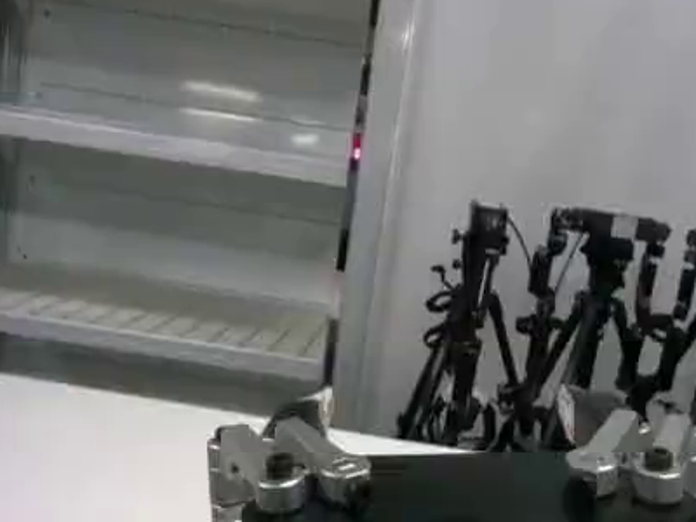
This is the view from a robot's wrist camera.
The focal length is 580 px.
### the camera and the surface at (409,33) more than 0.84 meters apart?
yes

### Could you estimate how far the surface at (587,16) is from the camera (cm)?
Estimated at 144.4 centimeters.

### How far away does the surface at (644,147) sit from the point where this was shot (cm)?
Around 146.9 centimeters.

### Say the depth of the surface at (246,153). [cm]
104.5 centimeters from the camera.

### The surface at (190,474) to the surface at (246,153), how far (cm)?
Just about 61.0 centimeters.

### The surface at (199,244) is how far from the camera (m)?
Roughly 1.494 meters from the viewpoint.

